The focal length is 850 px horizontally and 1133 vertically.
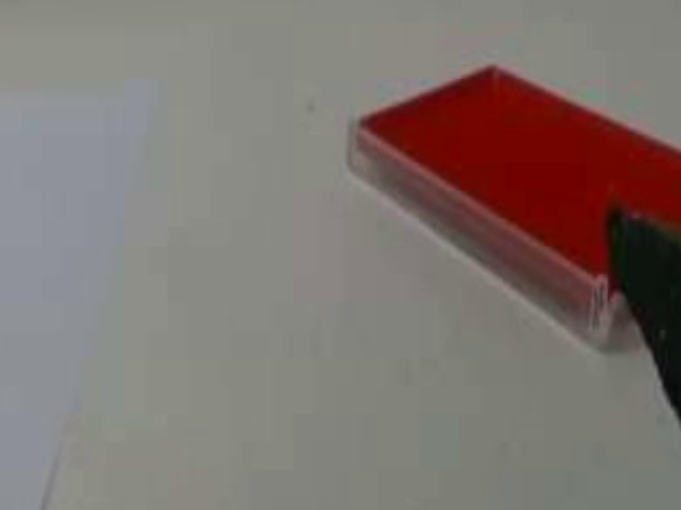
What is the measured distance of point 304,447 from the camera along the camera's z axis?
255 mm

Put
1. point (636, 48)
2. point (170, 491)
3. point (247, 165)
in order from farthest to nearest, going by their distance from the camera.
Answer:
point (636, 48)
point (247, 165)
point (170, 491)

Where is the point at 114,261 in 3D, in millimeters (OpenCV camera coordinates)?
(-90, 2, 328)

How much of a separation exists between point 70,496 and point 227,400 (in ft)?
0.18

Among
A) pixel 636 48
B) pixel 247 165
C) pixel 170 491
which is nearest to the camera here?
pixel 170 491

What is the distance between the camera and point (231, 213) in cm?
35.2

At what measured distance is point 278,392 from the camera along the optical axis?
0.895 ft

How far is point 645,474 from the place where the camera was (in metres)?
0.25

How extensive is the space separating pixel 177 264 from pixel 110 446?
8.3 cm

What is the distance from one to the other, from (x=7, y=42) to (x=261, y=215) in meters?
0.25

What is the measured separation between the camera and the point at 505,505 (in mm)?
241

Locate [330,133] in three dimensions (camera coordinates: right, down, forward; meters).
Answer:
(-0.006, -0.043, 0.403)

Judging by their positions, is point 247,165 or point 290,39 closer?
point 247,165

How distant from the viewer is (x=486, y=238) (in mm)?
321

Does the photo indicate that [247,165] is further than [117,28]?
No

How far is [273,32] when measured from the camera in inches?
19.62

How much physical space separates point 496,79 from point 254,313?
0.16 meters

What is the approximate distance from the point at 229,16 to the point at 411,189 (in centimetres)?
21.9

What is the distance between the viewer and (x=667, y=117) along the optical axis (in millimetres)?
402

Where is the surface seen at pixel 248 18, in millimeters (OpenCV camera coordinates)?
(-58, -110, 520)

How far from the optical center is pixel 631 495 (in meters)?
0.24

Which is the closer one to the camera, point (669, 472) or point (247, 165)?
point (669, 472)
